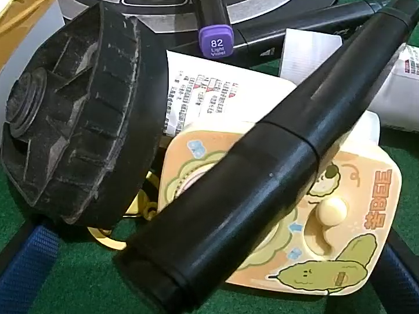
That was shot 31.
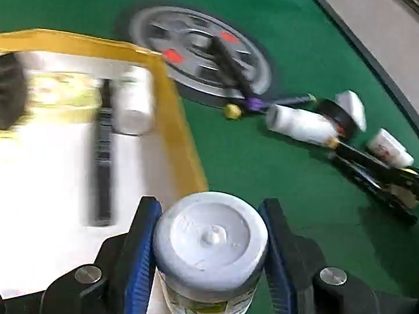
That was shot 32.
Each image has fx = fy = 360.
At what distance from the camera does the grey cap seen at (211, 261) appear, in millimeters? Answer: Depth: 93 mm.
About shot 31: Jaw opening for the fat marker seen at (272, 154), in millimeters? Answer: Somewhere near 17 mm.
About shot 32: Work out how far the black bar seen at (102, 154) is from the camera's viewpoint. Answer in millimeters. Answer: 255 mm or so.
